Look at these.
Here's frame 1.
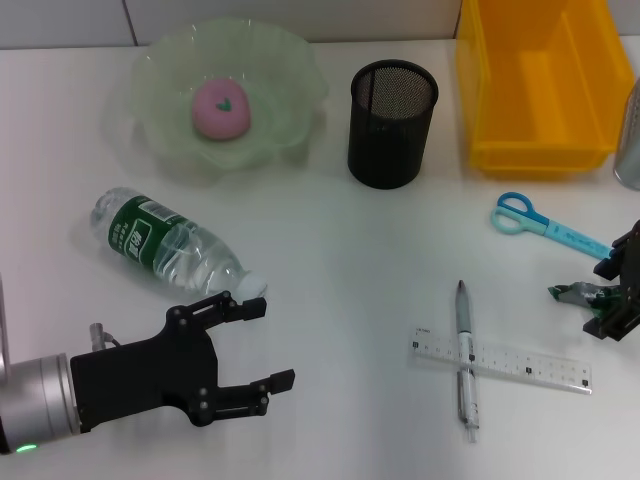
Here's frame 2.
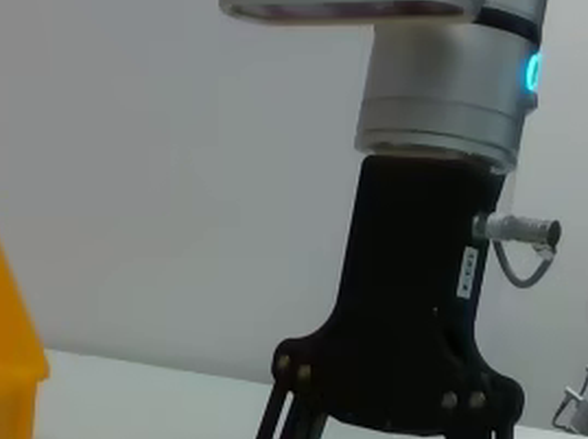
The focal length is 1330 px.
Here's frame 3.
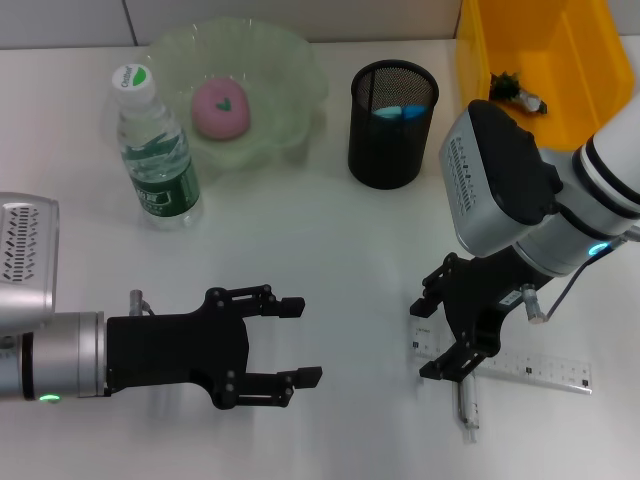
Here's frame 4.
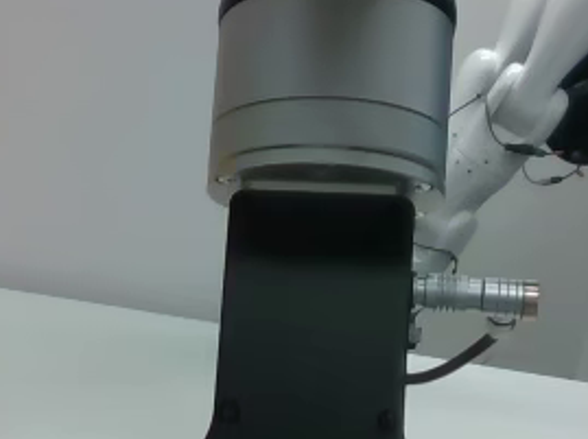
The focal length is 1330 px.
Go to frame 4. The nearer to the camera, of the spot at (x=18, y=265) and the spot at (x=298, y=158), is the spot at (x=298, y=158).
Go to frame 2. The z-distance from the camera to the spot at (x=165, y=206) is 846 millimetres.
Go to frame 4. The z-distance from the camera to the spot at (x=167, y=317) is 776 millimetres.
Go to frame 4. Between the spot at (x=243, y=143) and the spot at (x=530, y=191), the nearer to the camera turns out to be the spot at (x=243, y=143).
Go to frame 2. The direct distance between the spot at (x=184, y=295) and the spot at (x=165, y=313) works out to 18 millimetres.
